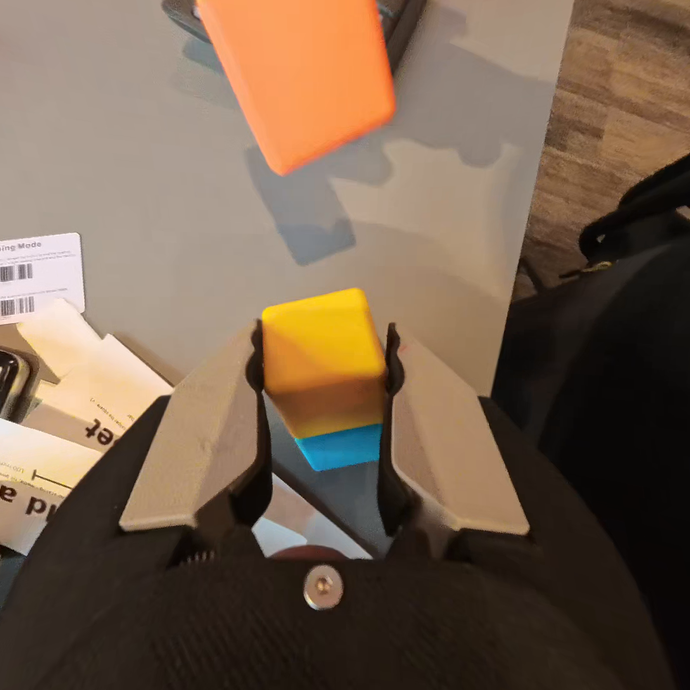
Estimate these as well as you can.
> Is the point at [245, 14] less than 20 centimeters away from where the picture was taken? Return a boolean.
true
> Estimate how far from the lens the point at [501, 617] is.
4.7 centimeters
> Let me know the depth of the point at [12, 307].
19.0 centimeters
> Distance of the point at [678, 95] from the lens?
136.3 centimeters
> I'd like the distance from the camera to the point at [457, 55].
27.1 centimeters
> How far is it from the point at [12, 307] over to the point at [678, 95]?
207.5 centimeters
